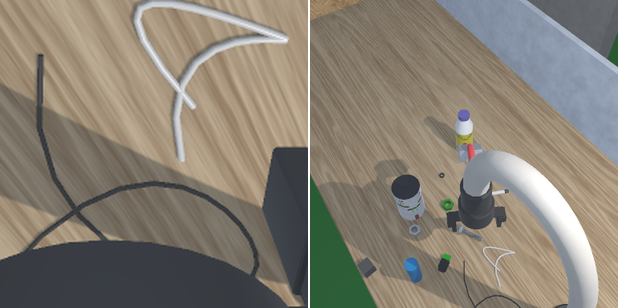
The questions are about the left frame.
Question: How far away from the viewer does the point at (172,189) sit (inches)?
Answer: 12.9

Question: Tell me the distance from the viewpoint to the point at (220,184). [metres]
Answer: 0.327

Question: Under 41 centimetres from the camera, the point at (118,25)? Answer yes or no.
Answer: yes

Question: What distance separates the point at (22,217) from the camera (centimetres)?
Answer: 33.0

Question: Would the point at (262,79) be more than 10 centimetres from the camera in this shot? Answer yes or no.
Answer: yes

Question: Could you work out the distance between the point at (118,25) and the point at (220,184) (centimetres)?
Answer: 11.9

